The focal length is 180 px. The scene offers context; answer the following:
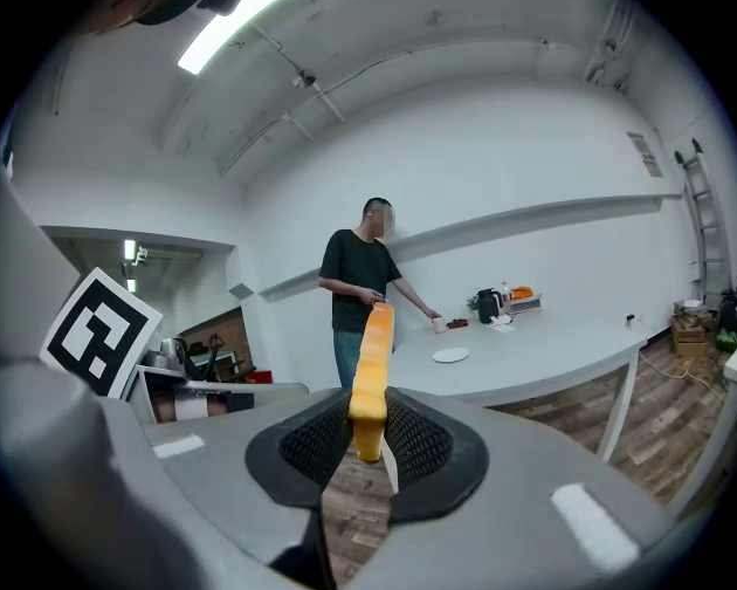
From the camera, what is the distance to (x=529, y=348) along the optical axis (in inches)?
19.61

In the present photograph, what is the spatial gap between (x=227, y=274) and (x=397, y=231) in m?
2.136

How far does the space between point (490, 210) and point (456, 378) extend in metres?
1.167

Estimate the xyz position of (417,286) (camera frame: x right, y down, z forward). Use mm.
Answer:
(390, -70, 1386)

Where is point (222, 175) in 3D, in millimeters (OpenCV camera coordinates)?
(-1863, -1532, 1620)

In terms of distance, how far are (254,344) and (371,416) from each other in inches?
94.44

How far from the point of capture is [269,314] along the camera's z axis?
6.528 ft

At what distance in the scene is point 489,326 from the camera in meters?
0.926

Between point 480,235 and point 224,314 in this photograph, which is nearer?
point 480,235

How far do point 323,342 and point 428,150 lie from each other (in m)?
1.991

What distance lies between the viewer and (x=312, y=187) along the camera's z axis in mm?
1597

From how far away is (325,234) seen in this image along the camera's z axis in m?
1.542

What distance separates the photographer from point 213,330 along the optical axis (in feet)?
8.838

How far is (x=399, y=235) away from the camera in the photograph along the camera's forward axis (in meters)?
1.288

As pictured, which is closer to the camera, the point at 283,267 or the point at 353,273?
the point at 353,273

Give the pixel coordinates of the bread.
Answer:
(373, 371)

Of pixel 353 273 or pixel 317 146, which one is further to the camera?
pixel 317 146

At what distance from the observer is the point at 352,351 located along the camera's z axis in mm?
1105
